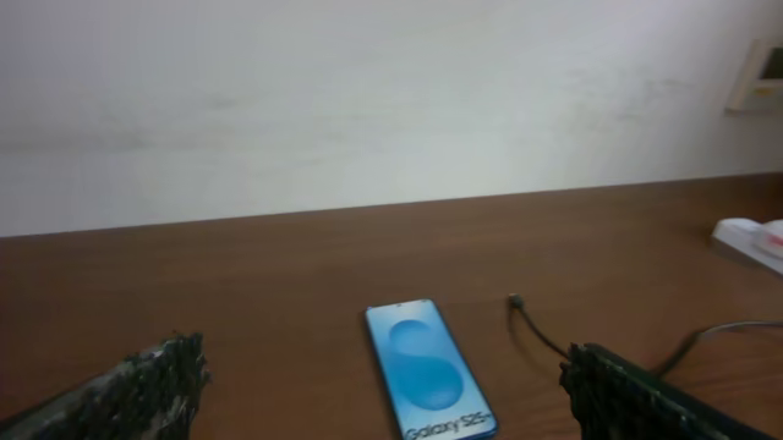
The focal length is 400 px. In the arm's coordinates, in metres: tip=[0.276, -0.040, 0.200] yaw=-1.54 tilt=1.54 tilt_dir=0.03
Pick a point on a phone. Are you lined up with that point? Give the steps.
Phone: pixel (438, 402)
Spot straight below the gripper: below the picture
Error right in the picture ~ 0.040 m
Error up in the picture ~ 0.146 m
Picture right, in the arm's axes = (cos(yaw), sin(yaw)) = (cos(-1.54), sin(-1.54)) = (0.031, -1.000)
Picture up, in the arm's axes = (-sin(yaw), cos(yaw)) = (1.000, 0.031)
Move = error right * picture right + error up * picture up = 0.040 * (0.031, -1.000) + 0.146 * (1.000, 0.031) = (0.147, -0.035) m
Target = tip + move = (0.276, -0.040) + (0.147, -0.035) = (0.423, -0.075) m
Length of the move = sqrt(0.147**2 + (-0.035)**2) = 0.151 m
Lined up (within 0.02 m)? 0.151 >= 0.02, so no
